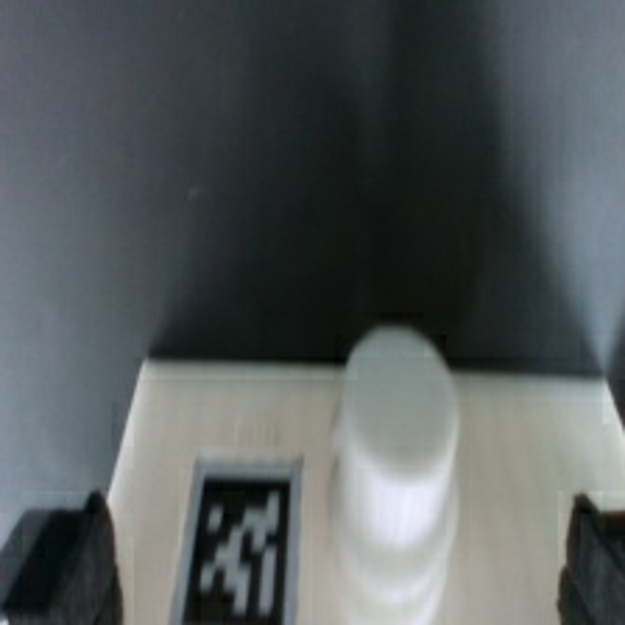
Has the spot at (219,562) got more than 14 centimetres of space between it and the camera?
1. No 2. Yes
1
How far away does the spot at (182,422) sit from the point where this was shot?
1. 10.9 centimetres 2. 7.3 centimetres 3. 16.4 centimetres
1
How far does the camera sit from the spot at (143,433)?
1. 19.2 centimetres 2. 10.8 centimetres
2
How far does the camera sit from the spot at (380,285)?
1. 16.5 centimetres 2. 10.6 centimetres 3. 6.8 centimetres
2
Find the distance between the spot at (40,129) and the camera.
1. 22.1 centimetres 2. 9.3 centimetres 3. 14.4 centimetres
2
